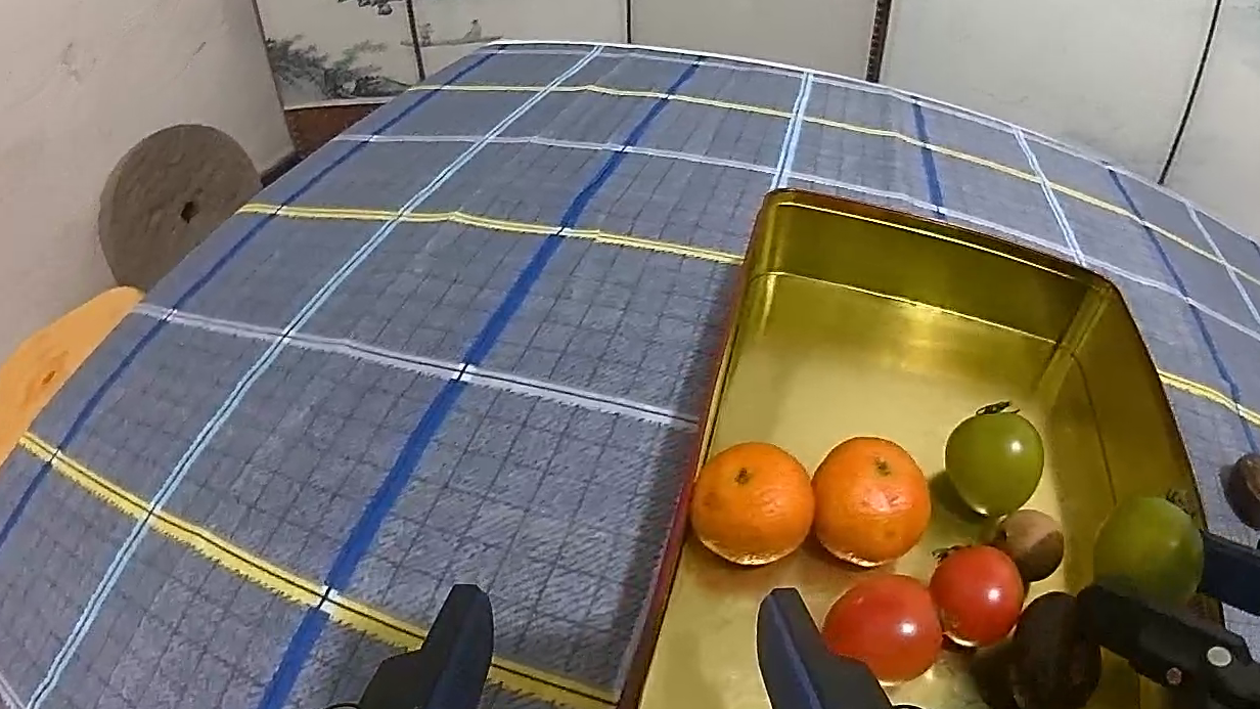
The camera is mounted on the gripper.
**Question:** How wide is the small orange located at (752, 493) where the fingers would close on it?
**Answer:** Around 3.7 cm

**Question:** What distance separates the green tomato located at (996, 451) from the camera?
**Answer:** Around 18.3 cm

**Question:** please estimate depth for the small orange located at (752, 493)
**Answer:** Around 17.6 cm

